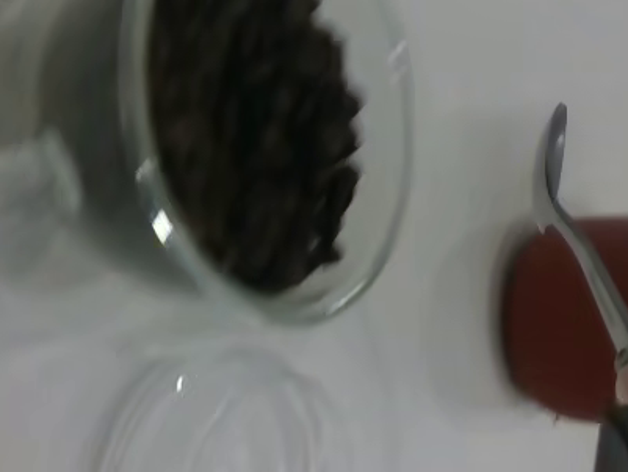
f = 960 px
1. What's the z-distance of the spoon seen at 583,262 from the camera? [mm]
404 mm
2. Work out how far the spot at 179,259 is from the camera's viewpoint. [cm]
16.8 cm
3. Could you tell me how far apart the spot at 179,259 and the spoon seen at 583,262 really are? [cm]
27.3 cm
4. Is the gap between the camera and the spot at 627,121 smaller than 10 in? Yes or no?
No
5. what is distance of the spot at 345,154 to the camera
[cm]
21.4 cm
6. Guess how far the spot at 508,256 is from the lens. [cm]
43.6 cm
